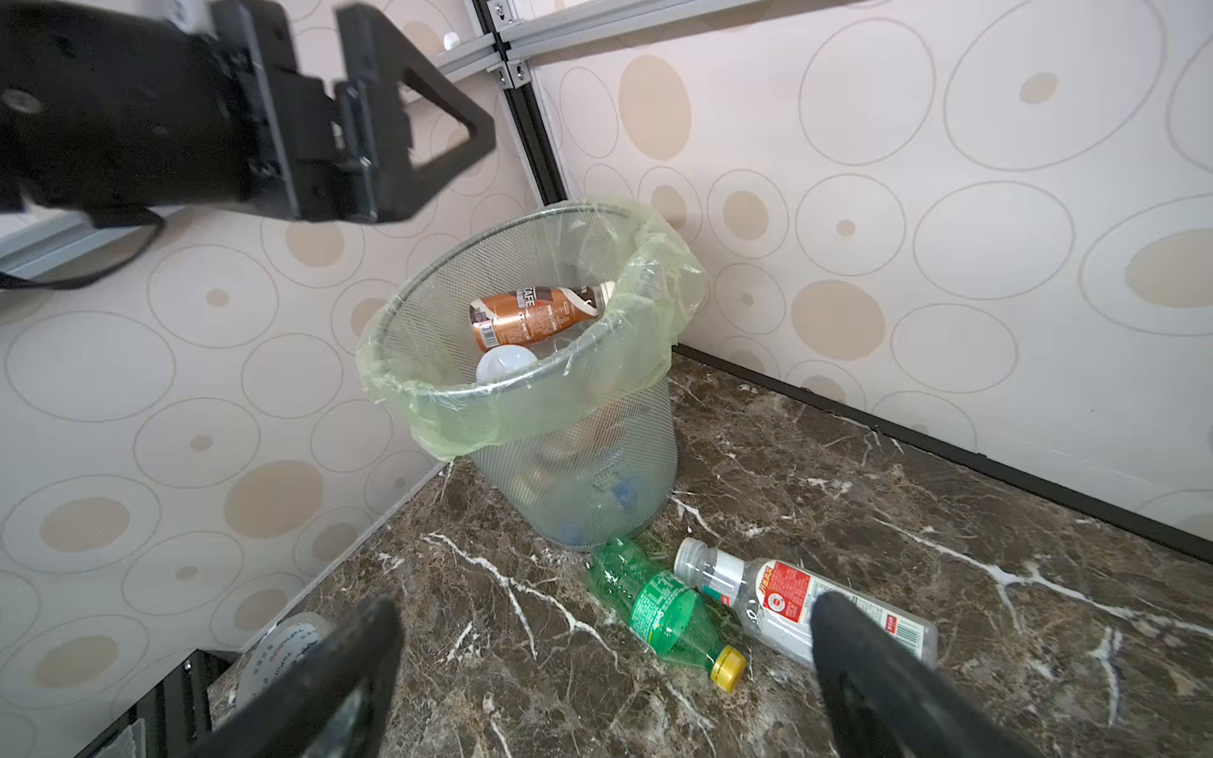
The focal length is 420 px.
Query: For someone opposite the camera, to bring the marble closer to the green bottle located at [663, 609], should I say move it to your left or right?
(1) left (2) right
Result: 2
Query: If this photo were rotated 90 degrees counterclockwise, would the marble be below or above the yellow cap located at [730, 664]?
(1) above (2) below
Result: 1
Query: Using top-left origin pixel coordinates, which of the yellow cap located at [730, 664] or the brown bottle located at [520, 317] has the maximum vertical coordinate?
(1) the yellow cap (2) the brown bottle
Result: 1
